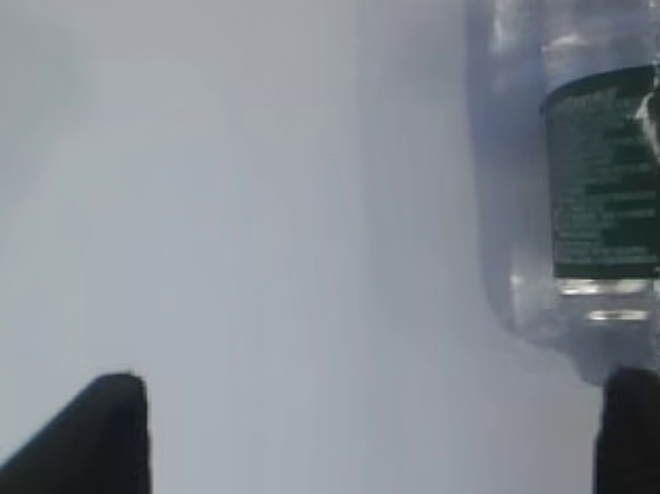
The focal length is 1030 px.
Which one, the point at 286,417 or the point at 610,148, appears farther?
the point at 286,417

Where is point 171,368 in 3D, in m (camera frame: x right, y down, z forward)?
(-0.046, 0.036, 0.308)

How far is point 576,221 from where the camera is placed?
10.69 inches

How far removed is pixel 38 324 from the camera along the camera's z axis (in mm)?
306

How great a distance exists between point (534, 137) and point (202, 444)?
13.5 centimetres

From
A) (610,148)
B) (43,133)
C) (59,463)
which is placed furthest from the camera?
(43,133)

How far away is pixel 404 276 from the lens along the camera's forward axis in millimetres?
310

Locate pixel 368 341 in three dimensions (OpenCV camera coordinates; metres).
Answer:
(0.012, 0.028, 0.310)

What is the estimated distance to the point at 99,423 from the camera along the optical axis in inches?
4.14

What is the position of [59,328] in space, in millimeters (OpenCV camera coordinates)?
(-79, 24, 306)

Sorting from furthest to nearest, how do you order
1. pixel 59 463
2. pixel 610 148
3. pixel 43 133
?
1. pixel 43 133
2. pixel 610 148
3. pixel 59 463

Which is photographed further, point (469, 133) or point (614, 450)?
point (469, 133)

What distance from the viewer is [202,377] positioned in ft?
1.01

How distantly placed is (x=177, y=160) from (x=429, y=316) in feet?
0.29

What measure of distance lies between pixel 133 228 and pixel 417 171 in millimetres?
86

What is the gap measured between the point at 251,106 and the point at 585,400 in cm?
13.4

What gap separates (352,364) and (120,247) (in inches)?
3.02

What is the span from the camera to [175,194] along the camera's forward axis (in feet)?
1.01

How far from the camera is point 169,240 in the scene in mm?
307

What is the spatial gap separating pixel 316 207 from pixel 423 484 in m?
0.09

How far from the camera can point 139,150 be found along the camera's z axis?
0.31 meters

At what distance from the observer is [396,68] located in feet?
1.01

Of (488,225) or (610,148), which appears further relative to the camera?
(488,225)
